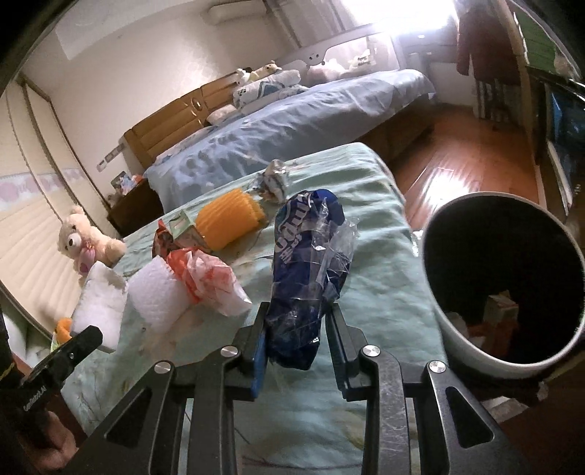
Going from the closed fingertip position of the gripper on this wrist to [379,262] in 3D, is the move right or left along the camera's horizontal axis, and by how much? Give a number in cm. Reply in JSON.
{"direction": "right", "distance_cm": 5.8}

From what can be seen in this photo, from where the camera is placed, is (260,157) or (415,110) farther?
(415,110)

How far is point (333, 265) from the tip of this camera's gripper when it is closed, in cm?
3.9

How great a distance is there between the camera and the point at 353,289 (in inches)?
5.64

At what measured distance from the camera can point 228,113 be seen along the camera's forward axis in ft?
5.33

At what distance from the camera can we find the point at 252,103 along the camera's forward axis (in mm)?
1312

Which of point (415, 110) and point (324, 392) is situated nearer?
point (324, 392)

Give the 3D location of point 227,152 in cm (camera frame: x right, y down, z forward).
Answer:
(-16.5, -24.8, 50.3)

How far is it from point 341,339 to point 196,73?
2.32 m

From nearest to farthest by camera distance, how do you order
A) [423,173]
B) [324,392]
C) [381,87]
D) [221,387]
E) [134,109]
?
[221,387], [324,392], [381,87], [423,173], [134,109]

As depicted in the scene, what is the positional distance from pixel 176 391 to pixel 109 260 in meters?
0.52

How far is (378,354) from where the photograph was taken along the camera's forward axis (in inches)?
2.90

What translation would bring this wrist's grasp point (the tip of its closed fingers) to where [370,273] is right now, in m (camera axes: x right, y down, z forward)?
(0.051, -0.022, 0.017)

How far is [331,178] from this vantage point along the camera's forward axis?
9.72 inches

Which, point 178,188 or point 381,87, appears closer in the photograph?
point 178,188

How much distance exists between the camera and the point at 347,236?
12.3cm

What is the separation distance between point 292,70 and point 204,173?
4.456 feet

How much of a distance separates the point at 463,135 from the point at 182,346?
5.624ft

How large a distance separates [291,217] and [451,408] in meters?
0.11

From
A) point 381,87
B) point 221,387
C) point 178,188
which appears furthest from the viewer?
point 381,87

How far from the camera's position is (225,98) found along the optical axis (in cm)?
166.9

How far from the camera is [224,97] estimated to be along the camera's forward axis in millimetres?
1662

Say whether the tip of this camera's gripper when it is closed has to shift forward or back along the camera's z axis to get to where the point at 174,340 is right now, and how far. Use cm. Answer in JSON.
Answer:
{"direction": "forward", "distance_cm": 4.0}

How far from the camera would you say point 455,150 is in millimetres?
946

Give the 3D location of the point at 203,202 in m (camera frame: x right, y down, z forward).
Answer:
(-0.164, -0.091, 0.376)

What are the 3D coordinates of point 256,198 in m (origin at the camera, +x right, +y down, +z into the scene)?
(-0.051, -0.073, 0.292)

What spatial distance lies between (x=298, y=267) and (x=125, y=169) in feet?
6.85
